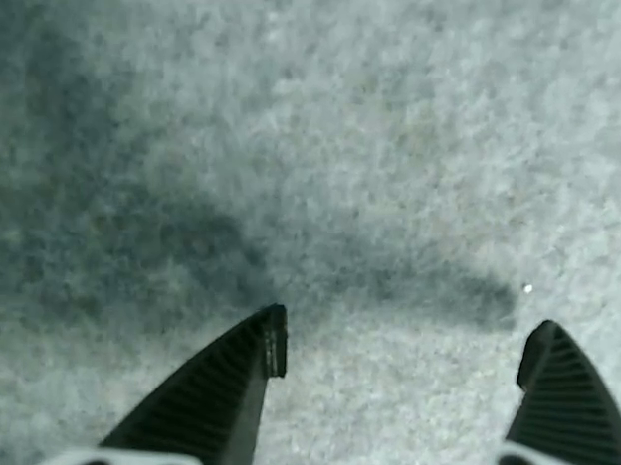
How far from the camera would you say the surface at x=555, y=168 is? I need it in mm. 110mm
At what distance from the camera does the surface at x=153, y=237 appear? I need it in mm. 117mm
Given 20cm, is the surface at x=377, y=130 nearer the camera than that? yes
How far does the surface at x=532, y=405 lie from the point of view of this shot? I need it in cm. 8.7cm
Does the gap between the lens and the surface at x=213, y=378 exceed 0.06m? yes
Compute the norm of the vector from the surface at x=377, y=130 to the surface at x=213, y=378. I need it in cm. 6.7cm
